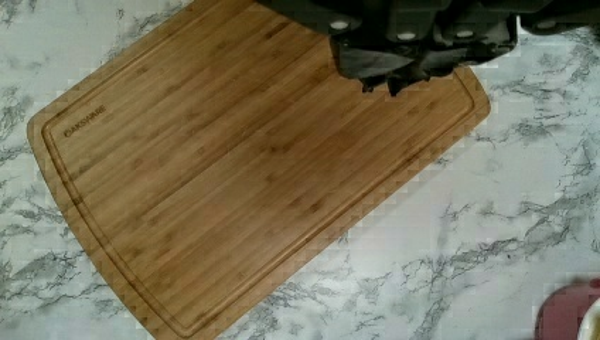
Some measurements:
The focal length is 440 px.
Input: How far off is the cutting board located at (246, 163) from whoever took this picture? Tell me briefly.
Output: Somewhere near 17.3 inches.
